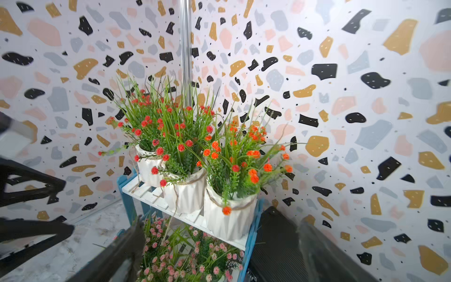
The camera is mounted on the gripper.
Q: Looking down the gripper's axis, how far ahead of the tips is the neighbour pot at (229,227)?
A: About 9.9 centimeters.
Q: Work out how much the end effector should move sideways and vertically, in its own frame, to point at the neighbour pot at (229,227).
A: 1.0 centimeters to the right / 13.4 centimeters down.
